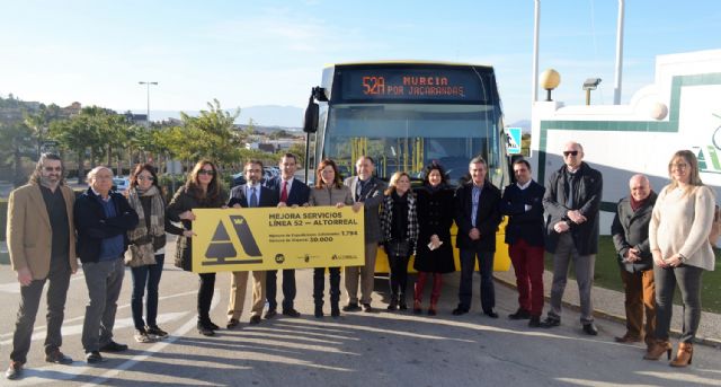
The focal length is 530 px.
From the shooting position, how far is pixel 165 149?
46.5 meters

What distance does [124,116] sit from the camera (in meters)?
55.4

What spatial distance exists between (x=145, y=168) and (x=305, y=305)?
112 inches

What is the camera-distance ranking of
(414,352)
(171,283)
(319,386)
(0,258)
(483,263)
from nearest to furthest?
(319,386), (414,352), (483,263), (171,283), (0,258)

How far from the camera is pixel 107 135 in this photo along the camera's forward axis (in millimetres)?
49562

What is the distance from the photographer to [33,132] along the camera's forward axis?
55781 millimetres

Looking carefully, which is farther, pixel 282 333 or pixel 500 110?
pixel 500 110

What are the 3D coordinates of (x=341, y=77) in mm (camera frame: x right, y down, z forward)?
(-263, -1643, 7504)

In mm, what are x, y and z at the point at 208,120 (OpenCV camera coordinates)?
(-9995, -4830, 34969)

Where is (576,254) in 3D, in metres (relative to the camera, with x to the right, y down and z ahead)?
(2.45, 0.69, 6.02)

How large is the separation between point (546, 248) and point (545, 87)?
12.4 meters

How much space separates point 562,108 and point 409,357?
12.4 meters

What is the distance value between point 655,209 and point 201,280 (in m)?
4.83

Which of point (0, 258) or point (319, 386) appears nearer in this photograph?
point (319, 386)

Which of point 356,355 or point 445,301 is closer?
point 356,355

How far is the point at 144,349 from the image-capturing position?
5.45m

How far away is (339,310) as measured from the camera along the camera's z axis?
21.9 feet

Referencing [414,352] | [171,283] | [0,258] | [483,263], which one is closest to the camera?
[414,352]

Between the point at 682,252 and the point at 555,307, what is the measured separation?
177 cm

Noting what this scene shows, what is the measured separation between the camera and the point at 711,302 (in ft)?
24.6

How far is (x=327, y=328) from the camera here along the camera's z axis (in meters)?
6.10

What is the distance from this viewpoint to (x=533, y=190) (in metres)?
6.24

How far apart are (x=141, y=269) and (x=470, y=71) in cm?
507
